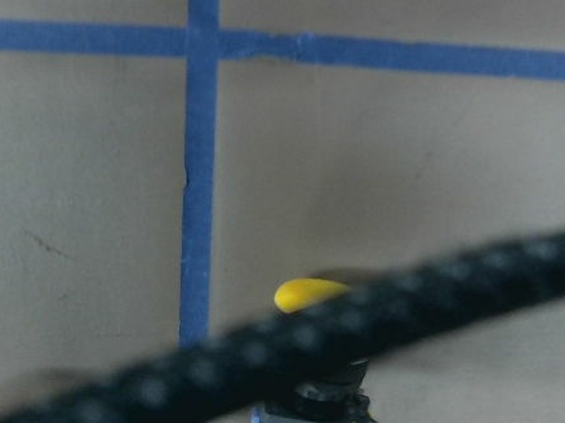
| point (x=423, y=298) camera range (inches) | 8.3 |
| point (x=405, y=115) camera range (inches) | 8.1 |
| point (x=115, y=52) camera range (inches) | 8.0 |
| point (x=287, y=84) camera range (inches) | 8.1 |
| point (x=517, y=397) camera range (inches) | 8.5 |
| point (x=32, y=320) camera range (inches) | 8.2 |
